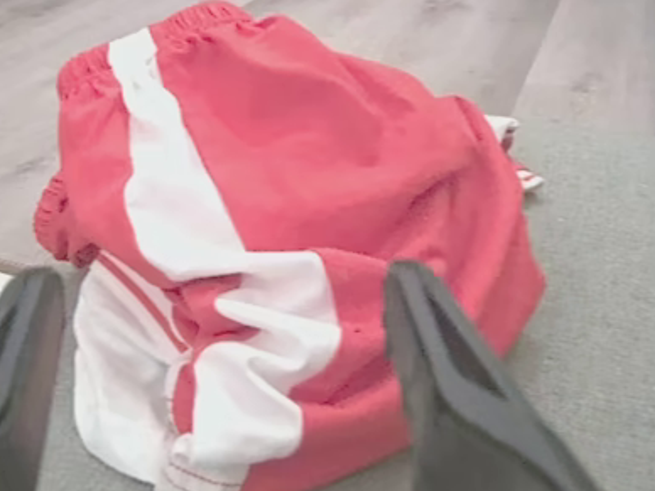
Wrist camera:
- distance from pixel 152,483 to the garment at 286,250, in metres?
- ~0.087 metres
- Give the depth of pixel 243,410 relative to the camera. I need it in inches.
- Around 9.1 inches.
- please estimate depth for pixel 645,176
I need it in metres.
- 0.449 metres or so.
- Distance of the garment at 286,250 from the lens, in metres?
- Looks like 0.270 metres.
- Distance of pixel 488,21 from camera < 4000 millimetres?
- yep
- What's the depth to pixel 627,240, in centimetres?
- About 38.8 centimetres.
